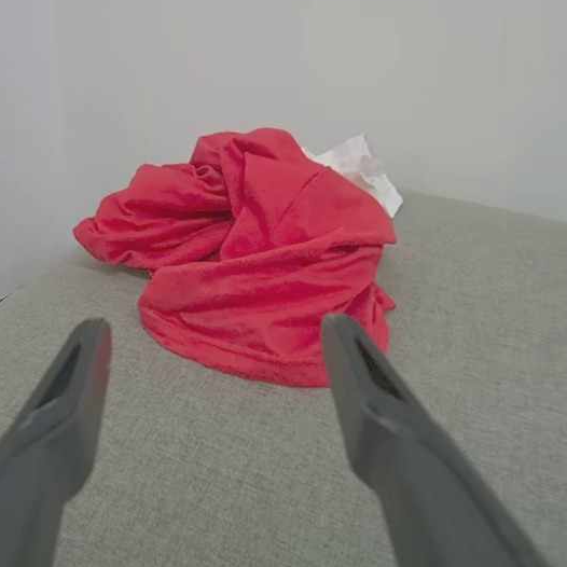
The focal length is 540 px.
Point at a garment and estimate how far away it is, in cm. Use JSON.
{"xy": [254, 258], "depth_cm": 30.8}
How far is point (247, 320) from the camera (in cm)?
29.7
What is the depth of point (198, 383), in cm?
29.6
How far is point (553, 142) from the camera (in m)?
0.64
